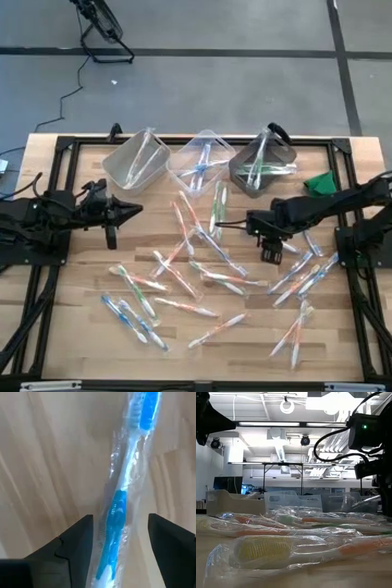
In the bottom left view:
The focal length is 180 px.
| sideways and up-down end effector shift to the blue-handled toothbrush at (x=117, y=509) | left 4 mm, up 7 mm |
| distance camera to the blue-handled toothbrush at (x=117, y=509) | 107 mm |
